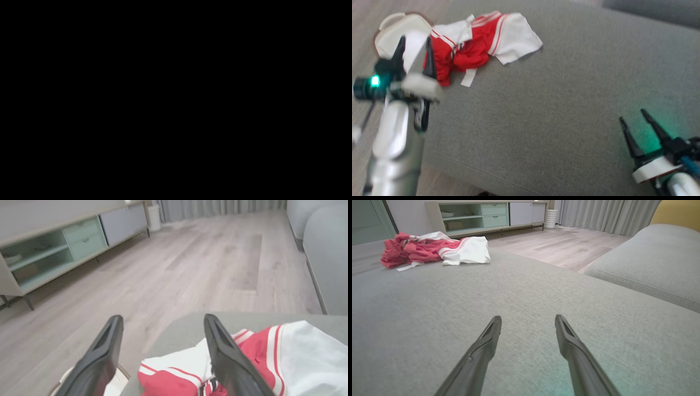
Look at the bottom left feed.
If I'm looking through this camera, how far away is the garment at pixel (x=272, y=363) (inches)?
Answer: That's 10.9 in.
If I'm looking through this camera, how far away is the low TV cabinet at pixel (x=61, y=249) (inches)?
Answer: That's 66.3 in.
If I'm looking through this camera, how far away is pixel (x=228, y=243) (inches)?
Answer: That's 82.1 in.
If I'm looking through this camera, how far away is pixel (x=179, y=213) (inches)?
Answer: That's 145.8 in.
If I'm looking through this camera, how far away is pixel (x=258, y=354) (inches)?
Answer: That's 11.3 in.
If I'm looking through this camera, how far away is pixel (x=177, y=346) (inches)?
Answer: That's 14.7 in.
